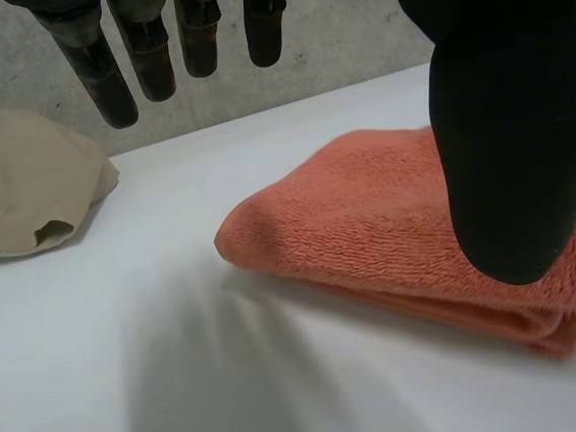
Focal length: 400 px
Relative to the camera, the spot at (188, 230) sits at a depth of 13.7 inches.
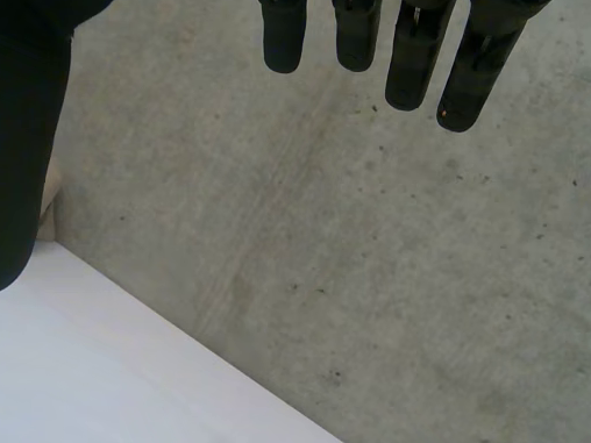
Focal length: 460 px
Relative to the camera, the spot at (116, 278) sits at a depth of 29.2 inches.
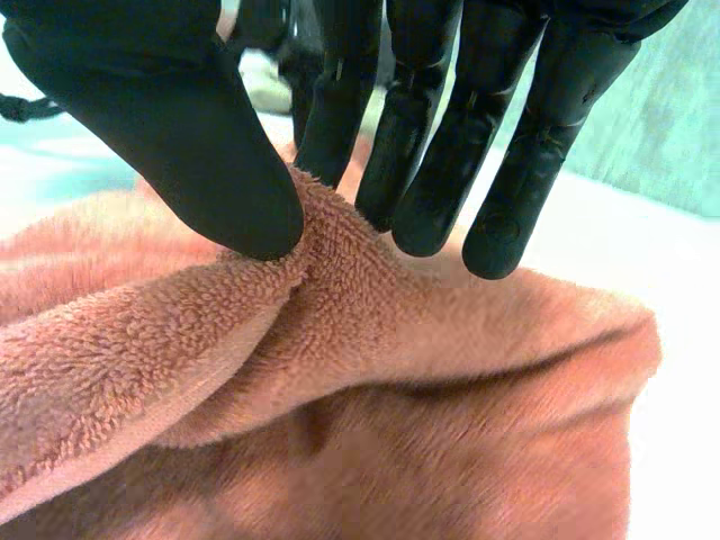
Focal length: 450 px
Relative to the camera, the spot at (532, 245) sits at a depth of 14.8 inches.
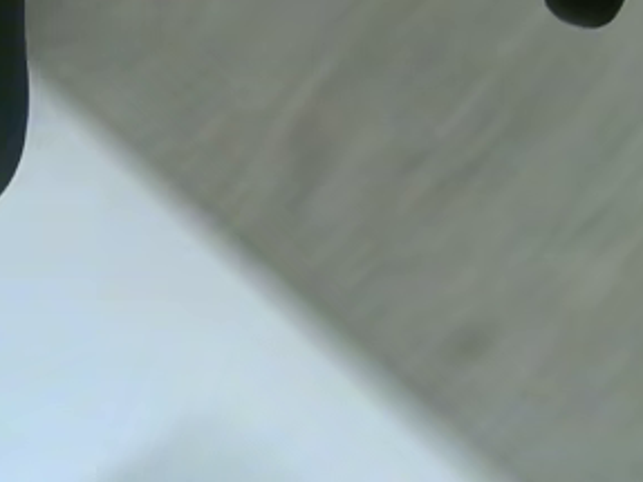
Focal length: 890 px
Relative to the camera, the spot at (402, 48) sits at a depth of 24.6 inches.
